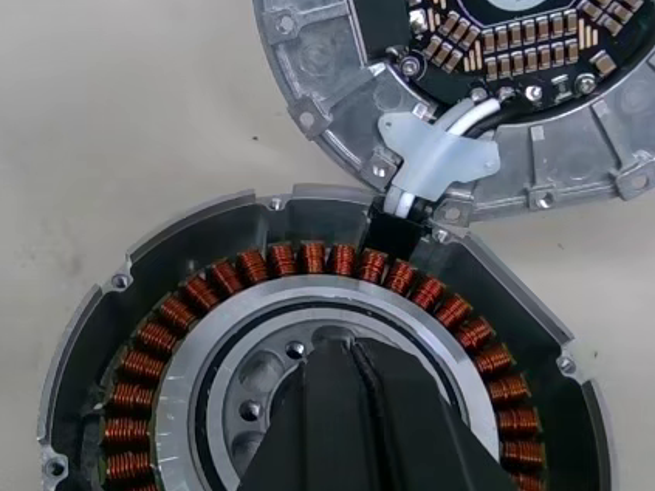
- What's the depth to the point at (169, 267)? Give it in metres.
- 0.116 m
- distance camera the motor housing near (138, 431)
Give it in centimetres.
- 10.0 cm
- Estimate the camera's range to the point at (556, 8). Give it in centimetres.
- 11.5 cm
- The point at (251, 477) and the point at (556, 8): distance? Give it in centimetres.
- 9.7 cm
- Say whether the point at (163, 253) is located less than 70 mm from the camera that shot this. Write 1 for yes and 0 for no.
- 0
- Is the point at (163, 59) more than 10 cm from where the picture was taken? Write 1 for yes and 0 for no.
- 1
